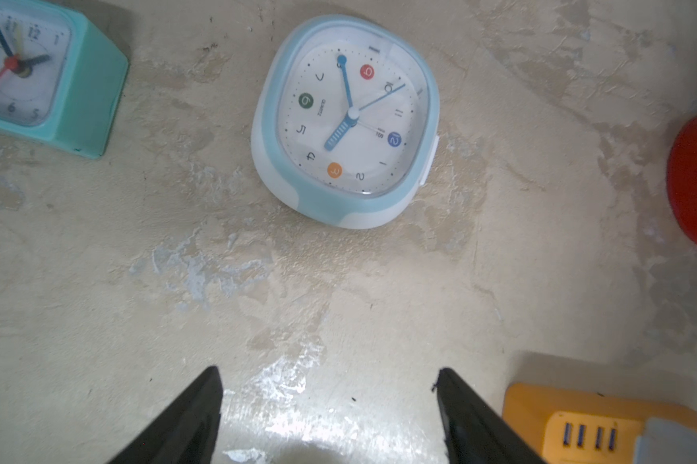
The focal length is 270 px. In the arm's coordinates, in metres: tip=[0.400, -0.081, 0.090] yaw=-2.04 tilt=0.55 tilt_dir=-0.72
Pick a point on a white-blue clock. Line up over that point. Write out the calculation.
White-blue clock: pixel (349, 110)
Spot straight below the gripper: (315, 324)
Error right in the image ~ 0.015 m
Error up in the image ~ 0.112 m
Image right, in the arm's axes = (cos(yaw), sin(yaw)) = (cos(-2.04), sin(-2.04)) = (-0.452, -0.892)
Image up, in the arm's axes = (-sin(yaw), cos(yaw)) = (0.892, -0.452)
Move = error right * image right + error up * image up = 0.015 * (-0.452, -0.892) + 0.112 * (0.892, -0.452) = (0.093, -0.064) m
New position = tip + move = (0.400, -0.081) + (0.093, -0.064) = (0.493, -0.145) m
Distance to move = sqrt(0.093**2 + (-0.064)**2) = 0.113 m
Lined up before the move (within 0.02 m)? 0.113 >= 0.02, so no
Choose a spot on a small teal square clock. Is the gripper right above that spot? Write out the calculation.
Small teal square clock: pixel (44, 70)
Spot straight below the gripper: (315, 324)
Error right in the image ~ -0.129 m
Error up in the image ~ 0.123 m
Image right, in the arm's axes = (cos(yaw), sin(yaw)) = (cos(-2.04), sin(-2.04)) = (-0.452, -0.892)
Image up, in the arm's axes = (-sin(yaw), cos(yaw)) = (0.892, -0.452)
Move = error right * image right + error up * image up = -0.129 * (-0.452, -0.892) + 0.123 * (0.892, -0.452) = (0.168, 0.059) m
New position = tip + move = (0.400, -0.081) + (0.168, 0.059) = (0.568, -0.022) m
Distance to move = sqrt(0.168**2 + 0.059**2) = 0.178 m
Lined up (within 0.02 m)? 0.178 >= 0.02, so no
